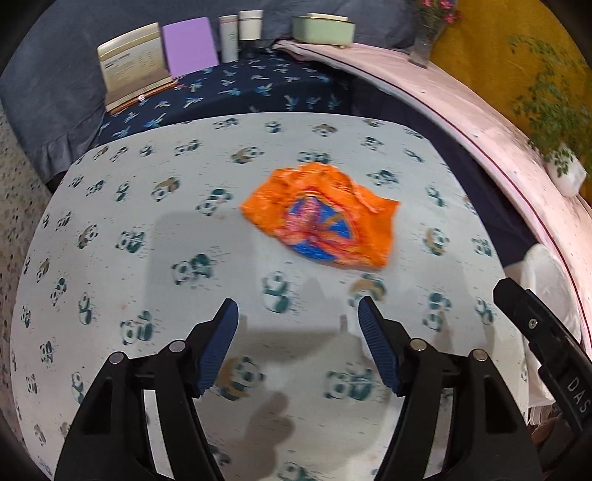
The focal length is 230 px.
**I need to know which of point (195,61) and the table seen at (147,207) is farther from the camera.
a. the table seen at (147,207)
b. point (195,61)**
b.

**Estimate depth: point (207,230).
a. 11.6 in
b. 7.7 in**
b.

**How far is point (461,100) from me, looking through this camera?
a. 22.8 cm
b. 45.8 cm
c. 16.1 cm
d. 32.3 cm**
b.

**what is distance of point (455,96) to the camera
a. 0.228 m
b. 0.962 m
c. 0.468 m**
c.

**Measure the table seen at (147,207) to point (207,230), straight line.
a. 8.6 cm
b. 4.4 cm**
a.

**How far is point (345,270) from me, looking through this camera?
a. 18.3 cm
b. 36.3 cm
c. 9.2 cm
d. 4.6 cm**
a.

